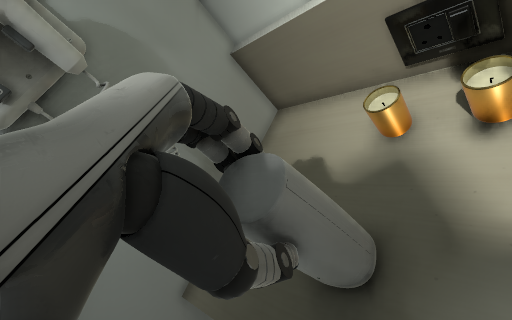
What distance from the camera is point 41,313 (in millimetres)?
66

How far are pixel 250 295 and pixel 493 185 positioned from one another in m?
0.326

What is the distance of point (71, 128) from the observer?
8.7cm

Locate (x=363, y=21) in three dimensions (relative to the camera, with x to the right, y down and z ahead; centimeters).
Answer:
(16.2, -20.9, 41.1)

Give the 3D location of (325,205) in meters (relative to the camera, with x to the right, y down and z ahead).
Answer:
(0.058, 0.038, 0.228)

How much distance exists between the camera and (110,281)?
41.8cm

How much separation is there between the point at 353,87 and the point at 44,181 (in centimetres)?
53.2

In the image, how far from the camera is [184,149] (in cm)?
51.0

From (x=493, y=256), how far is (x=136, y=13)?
0.579 m

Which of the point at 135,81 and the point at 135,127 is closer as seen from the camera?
the point at 135,127

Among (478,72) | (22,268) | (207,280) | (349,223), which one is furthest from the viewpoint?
(478,72)

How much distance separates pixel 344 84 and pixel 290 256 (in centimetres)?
42.2

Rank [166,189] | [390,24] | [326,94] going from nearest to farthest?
[166,189] → [390,24] → [326,94]

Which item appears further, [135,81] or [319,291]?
[319,291]

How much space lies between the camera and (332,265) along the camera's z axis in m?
0.247

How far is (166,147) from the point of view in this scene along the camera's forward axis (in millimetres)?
144

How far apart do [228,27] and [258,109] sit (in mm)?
185

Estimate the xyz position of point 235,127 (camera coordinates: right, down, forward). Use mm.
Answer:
(-16, -26, 218)

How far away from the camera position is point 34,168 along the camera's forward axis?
7.2 centimetres

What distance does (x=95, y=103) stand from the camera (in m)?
0.105

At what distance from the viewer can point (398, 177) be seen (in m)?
0.358

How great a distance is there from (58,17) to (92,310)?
0.427 metres

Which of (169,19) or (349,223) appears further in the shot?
(169,19)
